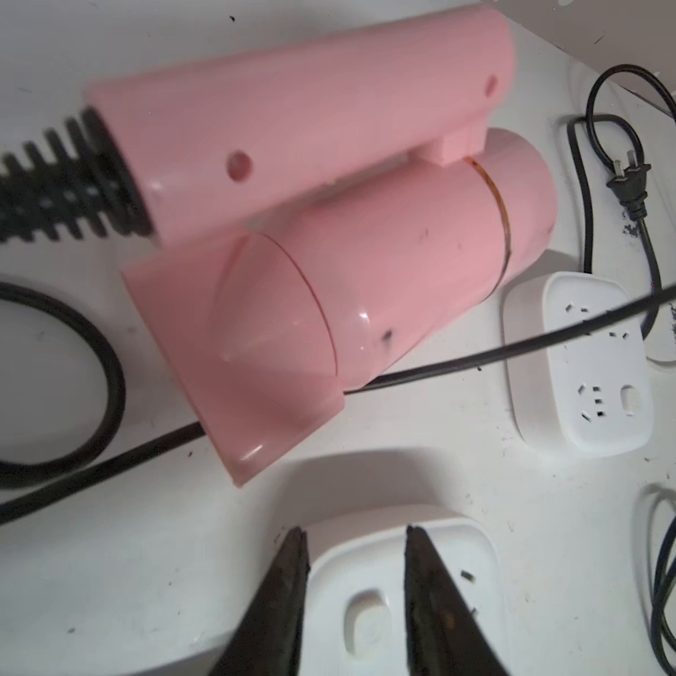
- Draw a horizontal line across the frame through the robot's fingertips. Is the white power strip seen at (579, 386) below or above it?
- In the frame, the white power strip seen at (579, 386) is above the robot's fingertips.
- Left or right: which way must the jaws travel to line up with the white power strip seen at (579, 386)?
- Going by the photo, right.
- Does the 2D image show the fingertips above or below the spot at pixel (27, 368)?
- In the 2D image, the fingertips are below the spot at pixel (27, 368).
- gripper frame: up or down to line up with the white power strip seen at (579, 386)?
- For pointing at the white power strip seen at (579, 386), the required vertical shift in the gripper frame is down.
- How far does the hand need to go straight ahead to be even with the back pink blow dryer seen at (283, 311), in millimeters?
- Something like 33 millimetres.
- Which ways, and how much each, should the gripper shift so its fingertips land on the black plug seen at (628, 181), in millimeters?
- That's 220 millimetres right, 51 millimetres up and 259 millimetres forward.
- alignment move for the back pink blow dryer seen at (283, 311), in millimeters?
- Translate 20 millimetres left and 45 millimetres up.
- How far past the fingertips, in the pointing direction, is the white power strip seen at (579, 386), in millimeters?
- 106 millimetres in the pointing direction.
